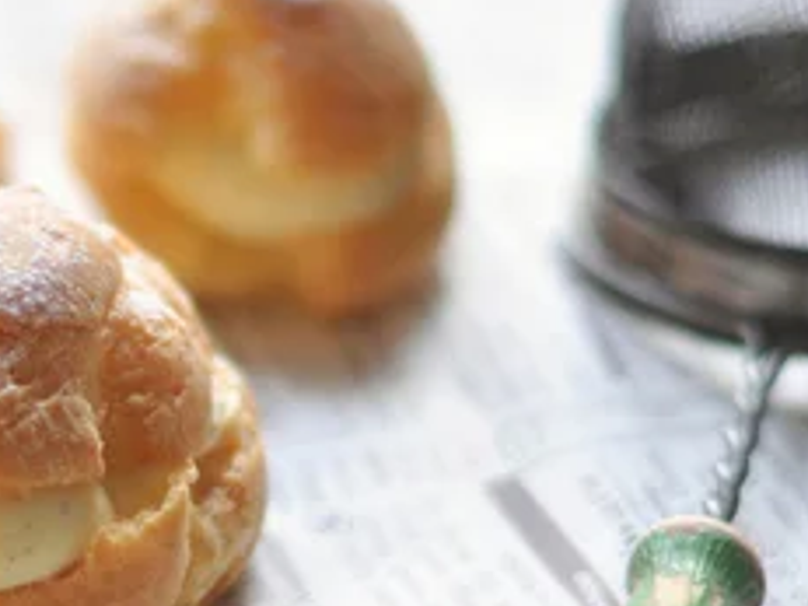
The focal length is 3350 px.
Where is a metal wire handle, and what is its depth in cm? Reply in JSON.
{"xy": [743, 425], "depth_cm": 52.0}
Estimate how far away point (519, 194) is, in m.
0.606
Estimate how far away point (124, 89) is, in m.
0.558
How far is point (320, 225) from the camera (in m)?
0.554
